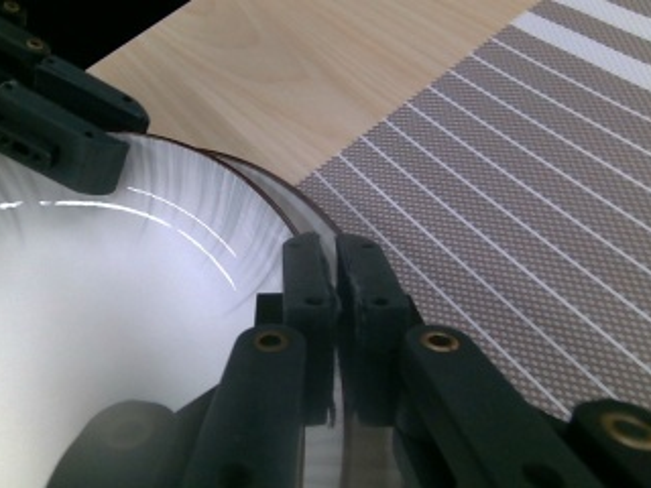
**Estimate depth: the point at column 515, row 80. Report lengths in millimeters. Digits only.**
190

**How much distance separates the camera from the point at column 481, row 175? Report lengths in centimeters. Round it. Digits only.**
17

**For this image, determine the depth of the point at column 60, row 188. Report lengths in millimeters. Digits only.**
155

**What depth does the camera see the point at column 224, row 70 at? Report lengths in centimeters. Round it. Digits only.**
23

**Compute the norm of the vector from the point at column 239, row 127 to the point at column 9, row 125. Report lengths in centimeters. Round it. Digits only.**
10

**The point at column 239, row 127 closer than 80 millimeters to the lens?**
No

